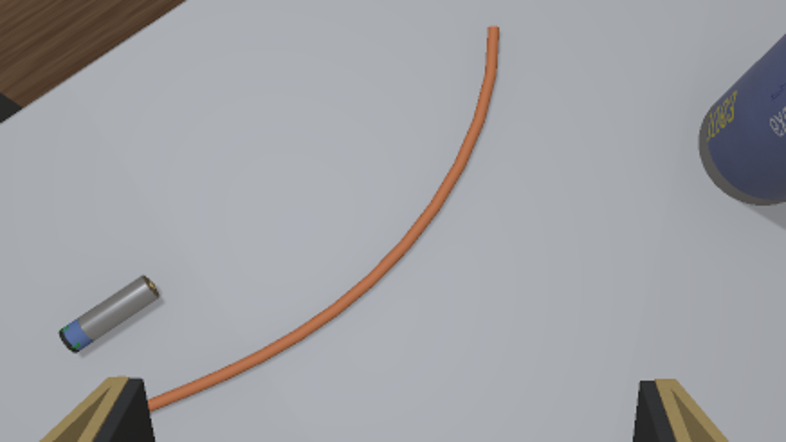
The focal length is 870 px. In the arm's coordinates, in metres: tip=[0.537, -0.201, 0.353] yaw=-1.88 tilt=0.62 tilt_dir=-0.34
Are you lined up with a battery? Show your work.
Battery: at (109, 314)
Where the gripper would land, going straight down: (419, 390)
Error right in the picture ≈ -0.155 m
Error up in the picture ≈ 0.038 m
Picture right, in the arm's axes = (cos(yaw), sin(yaw)) = (cos(-1.88), sin(-1.88)) = (-0.304, -0.953)
Picture up, in the arm's axes = (-sin(yaw), cos(yaw)) = (0.953, -0.304)
Move = error right × picture right + error up × picture up = -0.155 × (-0.304, -0.953) + 0.038 × (0.953, -0.304) = (0.083, 0.136) m
Target = tip + move = (0.537, -0.201) + (0.083, 0.136) = (0.620, -0.065) m
Length of the move = √(0.083² + 0.136²) = 0.159 m
Lined up (within 0.02 m)? 0.159 ≥ 0.02, so no
